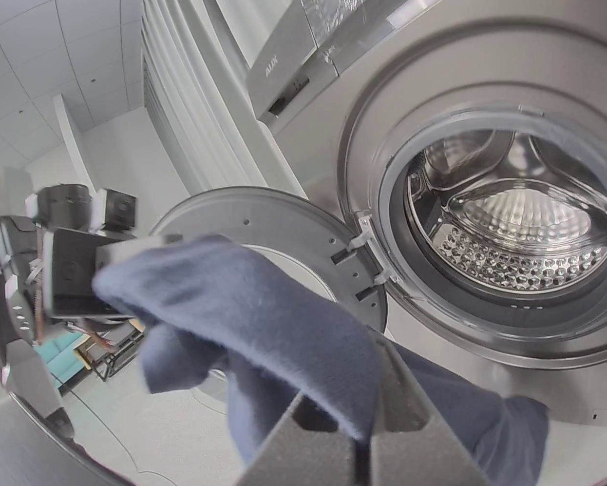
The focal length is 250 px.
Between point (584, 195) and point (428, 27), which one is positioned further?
point (584, 195)

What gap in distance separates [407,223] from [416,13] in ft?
0.985

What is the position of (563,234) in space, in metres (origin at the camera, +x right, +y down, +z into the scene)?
(0.524, 0.006, 0.350)

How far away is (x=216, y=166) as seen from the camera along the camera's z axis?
1.914m

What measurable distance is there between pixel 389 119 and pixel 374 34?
0.093 meters

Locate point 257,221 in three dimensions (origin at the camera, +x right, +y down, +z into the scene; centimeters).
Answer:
(-6.8, -3.1, 37.7)

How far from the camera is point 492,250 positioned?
442 millimetres

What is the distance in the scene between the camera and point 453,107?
181 millimetres

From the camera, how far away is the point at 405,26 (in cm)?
15.6

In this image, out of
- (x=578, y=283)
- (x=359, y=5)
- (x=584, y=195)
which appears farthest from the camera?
(x=584, y=195)

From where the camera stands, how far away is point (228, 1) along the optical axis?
937 mm

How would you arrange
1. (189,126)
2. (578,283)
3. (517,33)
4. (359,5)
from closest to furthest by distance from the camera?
1. (517,33)
2. (359,5)
3. (578,283)
4. (189,126)

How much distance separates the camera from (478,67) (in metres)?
0.142

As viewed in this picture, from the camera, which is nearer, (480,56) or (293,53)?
(480,56)

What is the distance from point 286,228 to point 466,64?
30.5cm

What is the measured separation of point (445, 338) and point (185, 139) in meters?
2.537

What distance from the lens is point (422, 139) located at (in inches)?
8.75

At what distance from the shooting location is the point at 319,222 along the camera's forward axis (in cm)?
37.3

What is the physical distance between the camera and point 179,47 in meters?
1.329

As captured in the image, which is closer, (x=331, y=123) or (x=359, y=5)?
(x=359, y=5)

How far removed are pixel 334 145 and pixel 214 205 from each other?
7.72 inches

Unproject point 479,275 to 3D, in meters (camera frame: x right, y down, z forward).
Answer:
(0.316, 0.070, 0.397)

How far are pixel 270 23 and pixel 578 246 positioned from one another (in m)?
1.334
